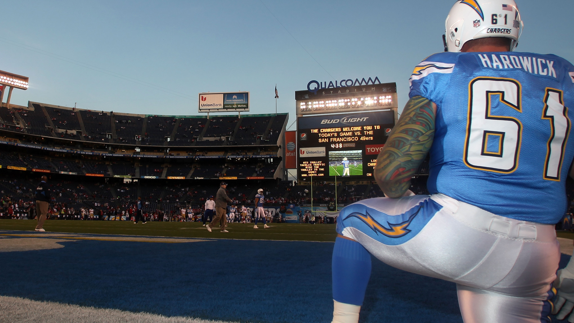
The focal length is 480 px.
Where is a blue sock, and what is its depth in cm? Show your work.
Pixel: (349, 271)
Endpoints: (348, 238), (351, 304)
Size in the image = √((351 − 348)² + (304 − 238)²) = 66 px
Physical size ≈ 22.1 cm
Distance from the camera = focal length × physical size / size in the image = 480 × 22.1 / 66 = 160.7 cm
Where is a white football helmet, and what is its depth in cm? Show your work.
Pixel: (482, 19)
Endpoints: (444, 29), (518, 10)
Size in the image = √((518 − 444)² + (29 − 10)²) = 76 px
Physical size ≈ 25.5 cm
Distance from the camera = focal length × physical size / size in the image = 480 × 25.5 / 76 = 161.1 cm
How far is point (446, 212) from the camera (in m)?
1.35
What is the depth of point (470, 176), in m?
1.36
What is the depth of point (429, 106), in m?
1.46
